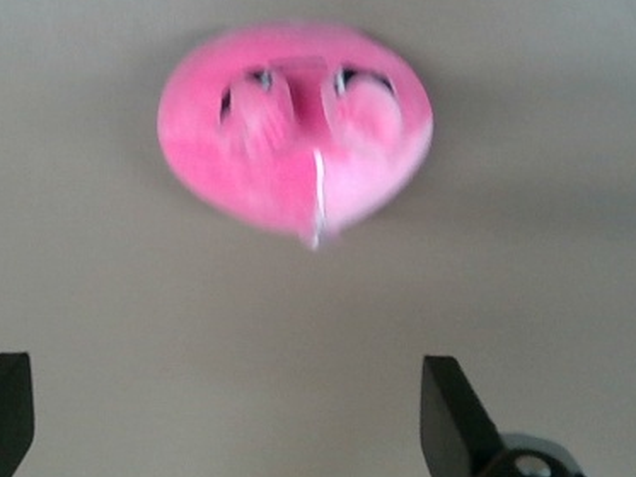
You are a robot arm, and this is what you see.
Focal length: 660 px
how far left right up down to get on the pink toy at (294, 125)
(in cm)

right by 2.5 cm, up by 5.4 cm

How much does the wrist need to advance for the fingertips to be even with the pink toy at (294, 125) in cm?

22.5 cm

